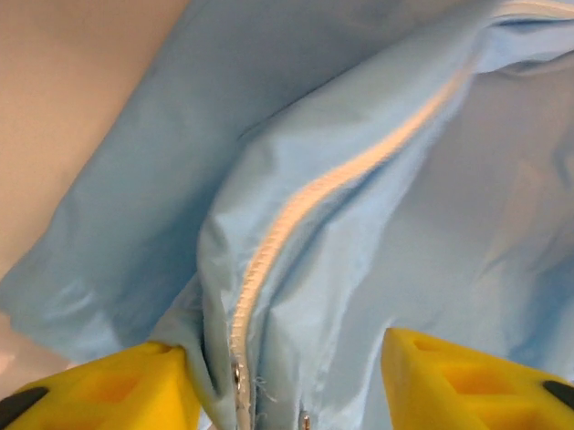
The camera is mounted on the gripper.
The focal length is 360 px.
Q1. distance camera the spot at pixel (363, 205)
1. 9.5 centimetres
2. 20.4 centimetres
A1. 2.

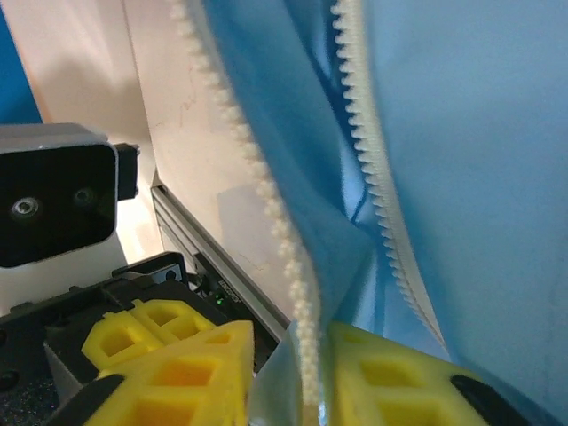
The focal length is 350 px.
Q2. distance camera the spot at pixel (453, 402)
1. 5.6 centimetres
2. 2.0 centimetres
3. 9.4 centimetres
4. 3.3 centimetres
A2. 1.

